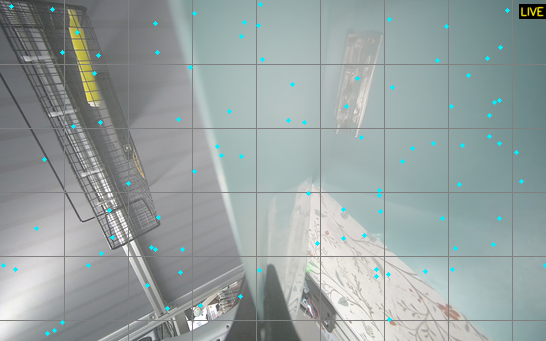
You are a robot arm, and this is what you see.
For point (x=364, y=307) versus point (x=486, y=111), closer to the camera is point (x=486, y=111).
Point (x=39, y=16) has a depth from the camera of 33 centimetres.
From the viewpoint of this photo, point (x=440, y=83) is 15 centimetres away.
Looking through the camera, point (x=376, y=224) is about 24 centimetres away.
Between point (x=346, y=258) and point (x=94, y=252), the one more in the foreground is point (x=346, y=258).
